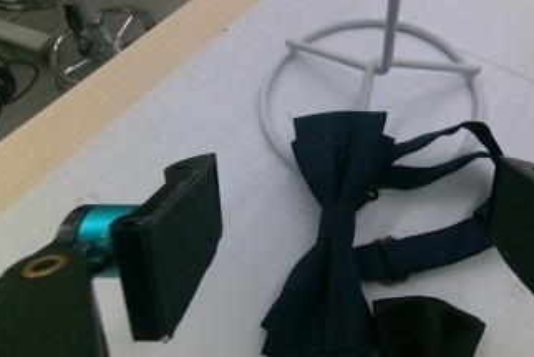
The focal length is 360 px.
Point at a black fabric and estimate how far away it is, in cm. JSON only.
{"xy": [425, 327], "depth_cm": 14.6}
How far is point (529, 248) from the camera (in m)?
0.085
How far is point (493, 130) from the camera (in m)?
0.208
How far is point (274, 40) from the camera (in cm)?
25.5
